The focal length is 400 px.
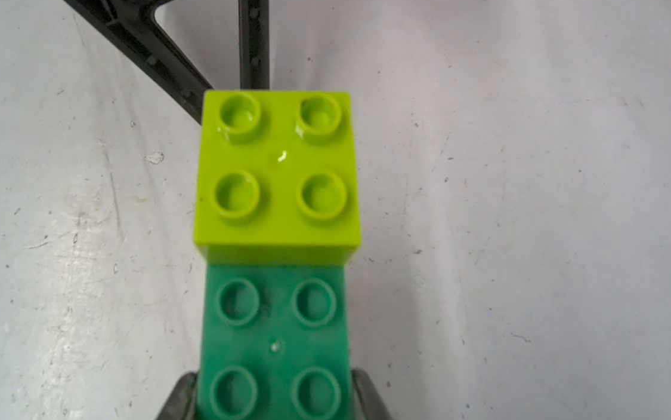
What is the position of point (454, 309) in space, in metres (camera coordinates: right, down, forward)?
(0.047, 0.037, 0.180)

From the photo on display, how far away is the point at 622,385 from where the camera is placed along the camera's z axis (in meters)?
0.186

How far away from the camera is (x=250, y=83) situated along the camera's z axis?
0.134 metres

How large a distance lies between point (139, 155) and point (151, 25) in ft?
0.225

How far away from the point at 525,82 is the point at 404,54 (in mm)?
64

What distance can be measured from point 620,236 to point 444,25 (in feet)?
0.411

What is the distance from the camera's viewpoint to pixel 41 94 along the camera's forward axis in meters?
0.166

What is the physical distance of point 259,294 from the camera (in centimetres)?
7.9

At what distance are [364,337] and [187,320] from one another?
0.071 metres

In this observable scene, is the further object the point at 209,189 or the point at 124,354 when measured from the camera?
the point at 124,354

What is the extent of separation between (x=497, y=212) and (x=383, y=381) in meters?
0.087

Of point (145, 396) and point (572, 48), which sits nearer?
point (145, 396)

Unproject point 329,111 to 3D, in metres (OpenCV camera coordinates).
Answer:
(-0.002, -0.020, 0.084)

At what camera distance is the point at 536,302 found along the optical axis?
188mm

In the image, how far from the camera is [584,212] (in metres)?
0.205

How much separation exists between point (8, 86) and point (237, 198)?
17.0cm

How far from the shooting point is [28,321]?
143 mm

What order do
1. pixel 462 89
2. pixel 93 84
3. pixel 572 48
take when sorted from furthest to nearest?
1. pixel 572 48
2. pixel 462 89
3. pixel 93 84

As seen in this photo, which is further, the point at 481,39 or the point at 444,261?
the point at 481,39

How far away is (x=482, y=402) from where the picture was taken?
17.2 cm

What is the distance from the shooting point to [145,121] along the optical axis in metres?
0.173

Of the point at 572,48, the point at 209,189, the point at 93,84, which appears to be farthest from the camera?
the point at 572,48

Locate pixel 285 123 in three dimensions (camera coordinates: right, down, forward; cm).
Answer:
(-1.1, -1.7, 8.1)
